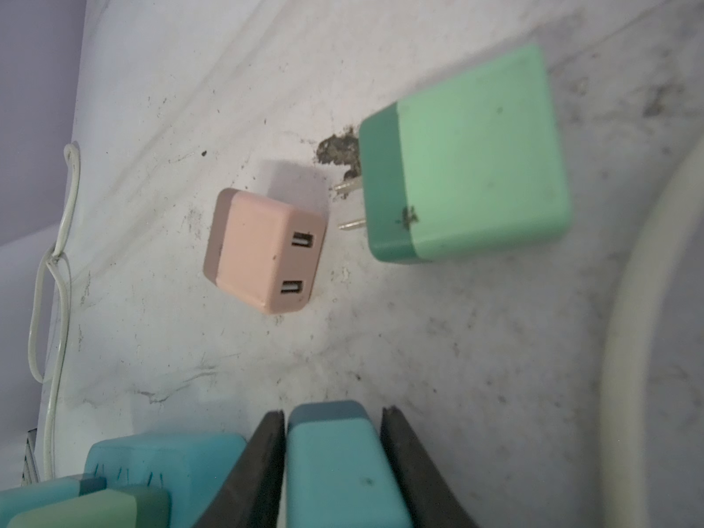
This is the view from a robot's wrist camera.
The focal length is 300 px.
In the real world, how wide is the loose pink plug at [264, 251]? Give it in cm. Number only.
5.0
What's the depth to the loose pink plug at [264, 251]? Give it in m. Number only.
0.111
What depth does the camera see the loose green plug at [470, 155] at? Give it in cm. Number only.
6.8
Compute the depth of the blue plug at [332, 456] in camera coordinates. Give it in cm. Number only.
7.7
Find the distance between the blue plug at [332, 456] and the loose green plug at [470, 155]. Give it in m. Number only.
0.077
